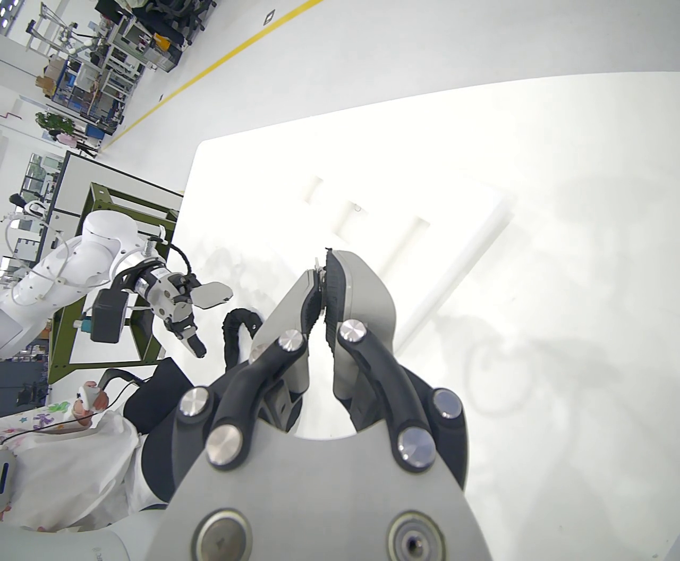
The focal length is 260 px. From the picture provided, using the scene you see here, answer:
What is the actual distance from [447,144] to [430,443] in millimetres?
333

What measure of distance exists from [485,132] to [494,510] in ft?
1.27

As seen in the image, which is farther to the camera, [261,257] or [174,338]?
[174,338]

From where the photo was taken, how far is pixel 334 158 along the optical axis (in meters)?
0.36

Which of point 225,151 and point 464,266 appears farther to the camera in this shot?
point 225,151

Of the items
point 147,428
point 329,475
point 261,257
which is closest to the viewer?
point 329,475

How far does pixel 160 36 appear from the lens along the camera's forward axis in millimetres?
3181

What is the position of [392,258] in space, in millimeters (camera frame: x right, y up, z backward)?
(71, 16, -287)

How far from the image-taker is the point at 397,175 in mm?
298

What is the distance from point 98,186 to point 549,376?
4.975 feet

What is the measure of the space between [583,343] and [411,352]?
155 mm

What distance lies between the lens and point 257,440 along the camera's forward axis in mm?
61

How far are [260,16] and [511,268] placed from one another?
310.1 cm

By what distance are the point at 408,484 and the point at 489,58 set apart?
1348mm

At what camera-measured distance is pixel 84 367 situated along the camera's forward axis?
0.88 metres

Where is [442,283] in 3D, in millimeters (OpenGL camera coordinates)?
(111, -10, -246)

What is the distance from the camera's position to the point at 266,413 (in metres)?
0.07

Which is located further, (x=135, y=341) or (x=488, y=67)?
(x=135, y=341)

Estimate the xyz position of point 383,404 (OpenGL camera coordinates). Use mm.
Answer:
(15, -36, -68)

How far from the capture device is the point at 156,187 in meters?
1.85

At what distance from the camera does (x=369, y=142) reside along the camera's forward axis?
14.54 inches

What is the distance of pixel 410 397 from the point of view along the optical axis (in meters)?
0.07

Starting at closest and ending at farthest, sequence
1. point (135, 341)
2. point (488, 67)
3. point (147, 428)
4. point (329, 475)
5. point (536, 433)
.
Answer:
point (329, 475)
point (536, 433)
point (147, 428)
point (488, 67)
point (135, 341)
